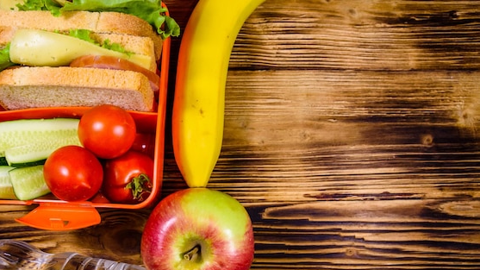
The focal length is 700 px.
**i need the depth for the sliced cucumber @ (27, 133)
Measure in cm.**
47.1 cm

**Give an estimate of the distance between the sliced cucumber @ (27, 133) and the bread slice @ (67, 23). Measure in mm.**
78 mm

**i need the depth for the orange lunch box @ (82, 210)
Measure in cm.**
46.9 cm

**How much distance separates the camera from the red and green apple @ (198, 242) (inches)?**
17.6 in

